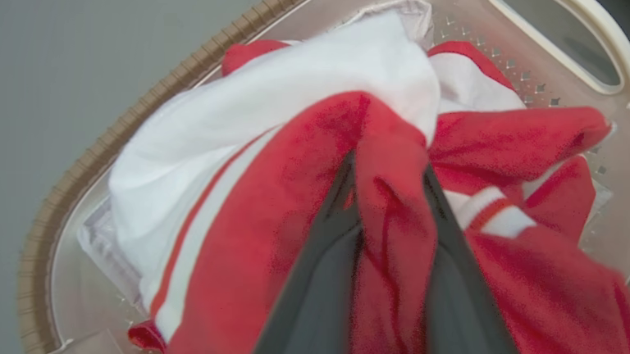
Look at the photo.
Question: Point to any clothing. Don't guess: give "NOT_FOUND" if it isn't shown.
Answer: (x=235, y=119)

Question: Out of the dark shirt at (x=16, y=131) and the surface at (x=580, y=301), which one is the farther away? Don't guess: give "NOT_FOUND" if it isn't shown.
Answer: NOT_FOUND

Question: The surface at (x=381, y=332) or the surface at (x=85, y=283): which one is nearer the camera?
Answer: the surface at (x=381, y=332)

